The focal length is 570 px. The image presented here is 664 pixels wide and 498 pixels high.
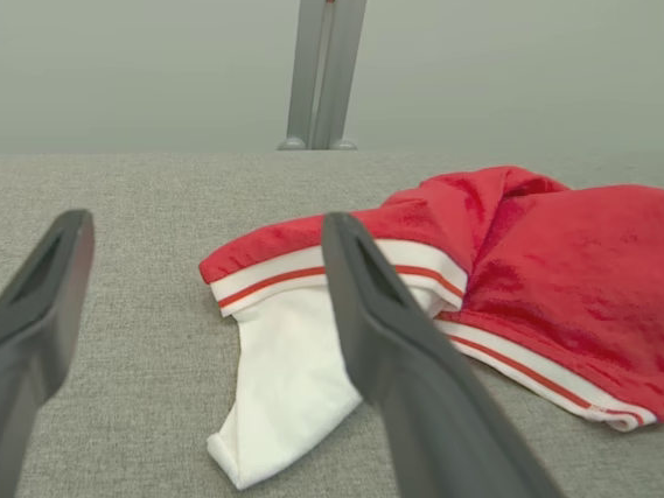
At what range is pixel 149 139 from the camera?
0.718 metres

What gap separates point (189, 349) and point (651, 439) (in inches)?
7.67

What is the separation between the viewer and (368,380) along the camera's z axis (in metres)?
0.090

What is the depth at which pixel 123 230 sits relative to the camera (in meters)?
0.326

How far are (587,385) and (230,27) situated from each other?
557 millimetres

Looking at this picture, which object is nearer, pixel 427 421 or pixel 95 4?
pixel 427 421

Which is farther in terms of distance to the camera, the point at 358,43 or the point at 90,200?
the point at 358,43

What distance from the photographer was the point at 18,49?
0.605 meters

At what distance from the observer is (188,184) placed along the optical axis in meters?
0.387

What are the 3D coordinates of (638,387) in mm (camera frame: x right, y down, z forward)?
(124, 57, 277)

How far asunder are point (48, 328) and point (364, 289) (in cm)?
4.7

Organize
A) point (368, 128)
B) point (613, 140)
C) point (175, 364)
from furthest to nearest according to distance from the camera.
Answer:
point (613, 140) > point (368, 128) > point (175, 364)

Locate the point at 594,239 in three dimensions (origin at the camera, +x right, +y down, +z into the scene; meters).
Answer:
(0.114, -0.005, 0.289)

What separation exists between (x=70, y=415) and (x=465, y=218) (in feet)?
0.667

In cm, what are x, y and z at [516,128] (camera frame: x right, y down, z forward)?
(24.4, -16.7, 84.8)

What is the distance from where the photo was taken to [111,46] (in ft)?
2.090

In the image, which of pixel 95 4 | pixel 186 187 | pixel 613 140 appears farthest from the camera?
pixel 613 140

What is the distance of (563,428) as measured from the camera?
0.267 metres

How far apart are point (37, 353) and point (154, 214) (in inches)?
11.33

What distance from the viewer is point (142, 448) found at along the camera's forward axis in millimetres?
218

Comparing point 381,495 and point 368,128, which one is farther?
point 368,128

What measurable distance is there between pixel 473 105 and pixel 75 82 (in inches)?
20.63

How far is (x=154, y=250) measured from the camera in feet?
1.033
